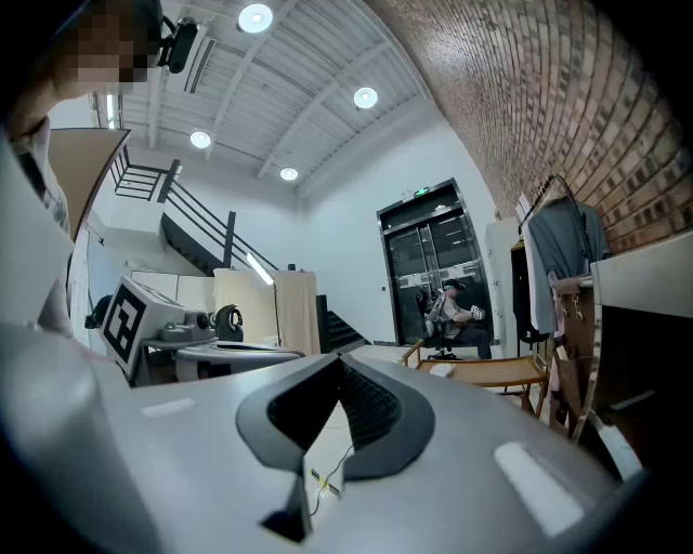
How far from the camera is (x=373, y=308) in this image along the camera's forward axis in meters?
3.87

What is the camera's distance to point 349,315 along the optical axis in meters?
4.29

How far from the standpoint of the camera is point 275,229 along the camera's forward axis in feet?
15.88

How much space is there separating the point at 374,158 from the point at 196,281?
5.05 meters

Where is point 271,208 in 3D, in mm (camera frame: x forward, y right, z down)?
(4865, -2351, -2088)

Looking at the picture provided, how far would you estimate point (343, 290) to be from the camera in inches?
174.56

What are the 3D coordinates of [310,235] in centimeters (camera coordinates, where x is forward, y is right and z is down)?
(540.8, -113.7, -126.4)

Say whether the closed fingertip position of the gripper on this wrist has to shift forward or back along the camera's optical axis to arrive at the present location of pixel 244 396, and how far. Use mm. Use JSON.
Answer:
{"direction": "back", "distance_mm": 56}

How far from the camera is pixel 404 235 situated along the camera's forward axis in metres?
3.65

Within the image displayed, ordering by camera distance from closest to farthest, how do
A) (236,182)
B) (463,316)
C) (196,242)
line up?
1. (463,316)
2. (196,242)
3. (236,182)

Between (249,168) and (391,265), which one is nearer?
(391,265)

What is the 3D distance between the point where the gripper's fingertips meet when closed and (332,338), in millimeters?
3671

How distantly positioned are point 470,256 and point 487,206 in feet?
3.39

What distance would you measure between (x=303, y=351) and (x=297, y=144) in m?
5.52

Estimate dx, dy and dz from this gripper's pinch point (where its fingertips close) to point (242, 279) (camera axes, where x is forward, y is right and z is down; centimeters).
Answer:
(235.9, -168.2, 6.6)

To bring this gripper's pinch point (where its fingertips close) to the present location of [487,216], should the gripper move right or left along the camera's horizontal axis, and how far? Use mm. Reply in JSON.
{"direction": "right", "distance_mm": 2657}

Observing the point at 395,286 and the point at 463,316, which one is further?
the point at 395,286

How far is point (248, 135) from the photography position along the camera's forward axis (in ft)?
11.20

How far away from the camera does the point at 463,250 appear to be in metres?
2.81

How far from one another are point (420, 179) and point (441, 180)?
466mm

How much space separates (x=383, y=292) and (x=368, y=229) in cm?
160.8

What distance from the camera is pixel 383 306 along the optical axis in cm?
369.0

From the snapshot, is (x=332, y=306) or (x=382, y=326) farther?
(x=332, y=306)

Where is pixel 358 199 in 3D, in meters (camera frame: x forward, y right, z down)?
(4.253, 0.415, -2.000)

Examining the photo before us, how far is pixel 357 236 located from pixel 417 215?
1.57 meters

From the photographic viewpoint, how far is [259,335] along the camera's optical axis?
2456 millimetres

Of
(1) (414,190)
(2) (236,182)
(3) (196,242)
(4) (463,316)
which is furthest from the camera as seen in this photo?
(2) (236,182)
